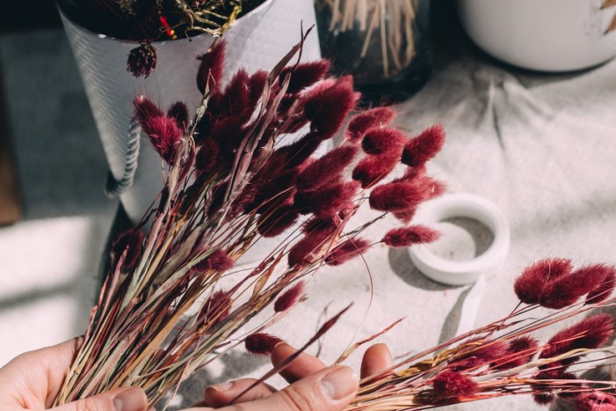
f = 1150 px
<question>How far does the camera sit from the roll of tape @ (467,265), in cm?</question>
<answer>82.4 cm</answer>
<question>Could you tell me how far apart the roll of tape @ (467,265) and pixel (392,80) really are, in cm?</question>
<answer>18.8 cm</answer>
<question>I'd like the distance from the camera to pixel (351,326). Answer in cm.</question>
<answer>83.1 cm</answer>
